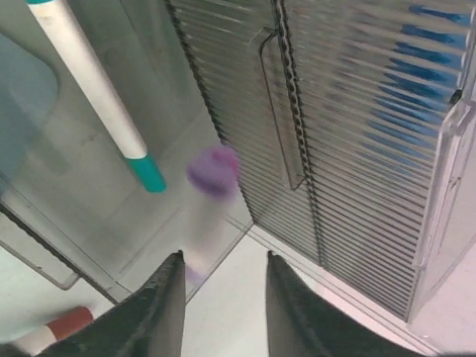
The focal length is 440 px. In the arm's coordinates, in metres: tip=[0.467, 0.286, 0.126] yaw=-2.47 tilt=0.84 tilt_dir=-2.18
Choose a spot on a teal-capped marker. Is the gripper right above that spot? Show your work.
Teal-capped marker: pixel (45, 1)
Where the gripper would land: (62, 148)
Gap right in the picture ≈ 0.001 m
Gap up in the picture ≈ 0.067 m
Picture right, in the arm's axes = (cos(yaw), sin(yaw)) = (cos(-2.47), sin(-2.47)) = (-0.783, -0.622)
Picture up, in the arm's axes = (-sin(yaw), cos(yaw)) = (0.622, -0.783)
Move = gap right × picture right + gap up × picture up = 0.001 × (-0.783, -0.622) + 0.067 × (0.622, -0.783) = (0.041, -0.053) m
Target = tip + move = (0.467, 0.286) + (0.041, -0.053) = (0.508, 0.233) m
Distance to move = √(0.041² + (-0.053)²) = 0.067 m
Lined up (within 0.02 m)? 0.067 ≥ 0.02, so no
